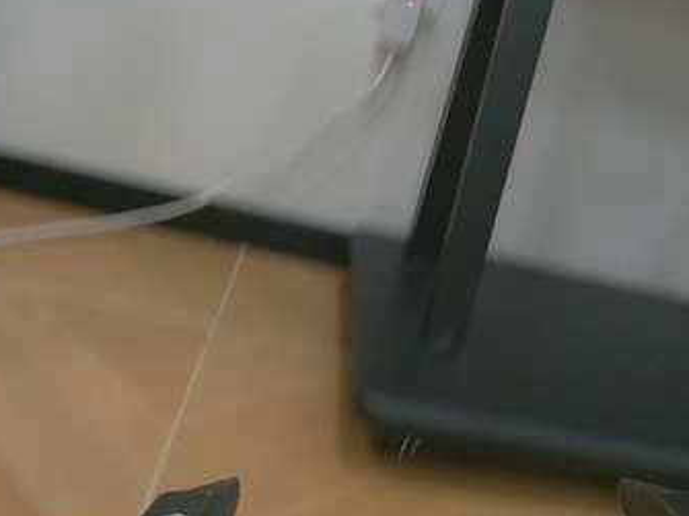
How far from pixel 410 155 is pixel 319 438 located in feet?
1.502

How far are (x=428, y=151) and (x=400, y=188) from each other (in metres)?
0.064

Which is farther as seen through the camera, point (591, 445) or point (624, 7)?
point (624, 7)

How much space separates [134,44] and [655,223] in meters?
0.735

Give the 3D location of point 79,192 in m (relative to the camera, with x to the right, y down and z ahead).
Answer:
(-0.353, -0.087, 1.107)

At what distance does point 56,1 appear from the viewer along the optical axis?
3.379ft

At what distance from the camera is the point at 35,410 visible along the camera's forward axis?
2.358 ft

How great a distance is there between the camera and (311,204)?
3.663ft

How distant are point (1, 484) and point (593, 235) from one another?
2.683 ft

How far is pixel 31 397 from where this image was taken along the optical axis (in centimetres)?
73.3

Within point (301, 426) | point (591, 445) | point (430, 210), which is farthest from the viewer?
point (430, 210)

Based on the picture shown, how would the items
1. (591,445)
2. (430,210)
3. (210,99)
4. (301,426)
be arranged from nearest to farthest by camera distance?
(591,445) < (301,426) < (430,210) < (210,99)

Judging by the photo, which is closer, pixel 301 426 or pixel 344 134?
pixel 301 426

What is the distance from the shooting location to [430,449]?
0.787m

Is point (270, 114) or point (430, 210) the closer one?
point (430, 210)

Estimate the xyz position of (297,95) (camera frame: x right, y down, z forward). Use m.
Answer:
(-0.059, -0.208, 1.061)

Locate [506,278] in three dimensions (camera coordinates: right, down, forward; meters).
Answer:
(0.209, 0.027, 1.023)

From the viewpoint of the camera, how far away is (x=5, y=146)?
1.099 m

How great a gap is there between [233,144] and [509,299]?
417 millimetres

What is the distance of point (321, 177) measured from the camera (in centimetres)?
110.2

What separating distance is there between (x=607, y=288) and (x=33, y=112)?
796mm

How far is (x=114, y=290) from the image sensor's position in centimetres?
94.6

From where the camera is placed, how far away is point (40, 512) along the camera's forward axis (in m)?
0.606
